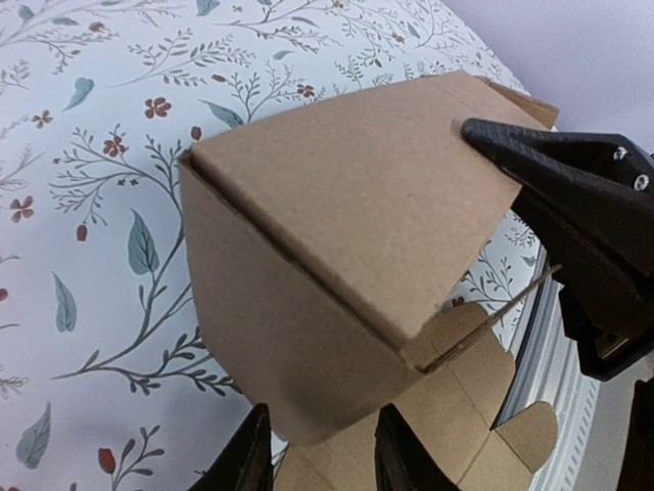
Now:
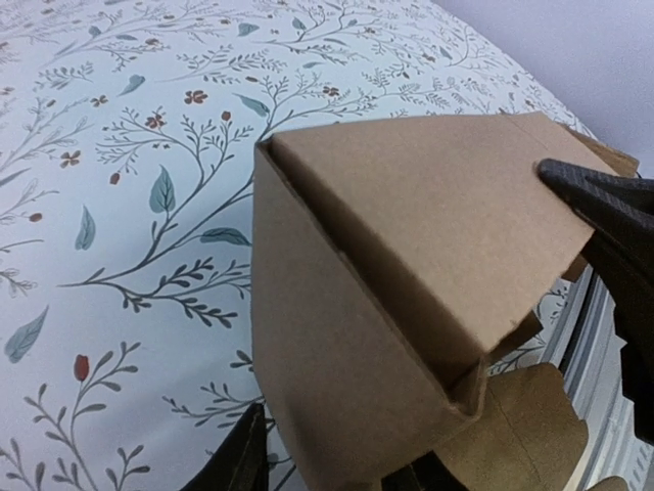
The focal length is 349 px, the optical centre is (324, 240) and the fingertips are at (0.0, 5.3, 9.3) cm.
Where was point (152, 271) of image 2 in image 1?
[152, 347]
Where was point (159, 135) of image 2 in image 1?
[123, 166]
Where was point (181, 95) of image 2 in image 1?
[140, 106]
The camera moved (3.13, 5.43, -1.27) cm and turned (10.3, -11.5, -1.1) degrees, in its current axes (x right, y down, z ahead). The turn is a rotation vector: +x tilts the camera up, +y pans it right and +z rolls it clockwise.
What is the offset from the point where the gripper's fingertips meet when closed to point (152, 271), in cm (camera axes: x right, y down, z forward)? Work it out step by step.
Match in image 1: (152, 347)
Lens distortion: large, but it mostly cancels out here
Without the rotation = (152, 347) rotated by (-10.3, 11.5, 1.1) degrees = (221, 406)
Disparity in y = 406 − 271 = 135 px
Pixels from centre = 406 − 240 = 166 px
Depth = (focal length × move down − pixels from centre × move ahead) ÷ disparity = (349 × 5.43 − 166 × (-1.27)) ÷ 135 = (1895.07 − (-210.82)) ÷ 135 = 2105.89 ÷ 135 = 15.6 cm
Right of the camera ≈ -8.4 cm
Down from the camera ≈ 1.5 cm
From the fingertips = (right, down, depth) − fingertips = (-8.4, 1.5, 15.6) − (0.0, 5.3, 9.3) = (-8.4, -3.8, 6.3) cm
Between the fingers? no
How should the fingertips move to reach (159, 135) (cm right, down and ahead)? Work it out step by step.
Match in image 1: (123, 166)
Lens distortion: large, but it mostly cancels out here
Without the rotation = (123, 166) rotated by (-10.3, 11.5, 1.1) degrees = (211, 231)
Disparity in y = 231 − 135 = 96 px
Pixels from centre = 231 − 240 = -9 px
Depth = (focal length × move down − pixels from centre × move ahead) ÷ disparity = (349 × 5.43 − (-9) × (-1.27)) ÷ 96 = (1895.07 − 11.43) ÷ 96 = 1883.64 ÷ 96 = 19.6 cm
Right of the camera ≈ -10.3 cm
Down from the camera ≈ -6.6 cm
From the fingertips = (right, down, depth) − fingertips = (-10.3, -6.6, 19.6) − (0.0, 5.3, 9.3) = (-10.3, -11.9, 10.3) cm
Between the fingers? no
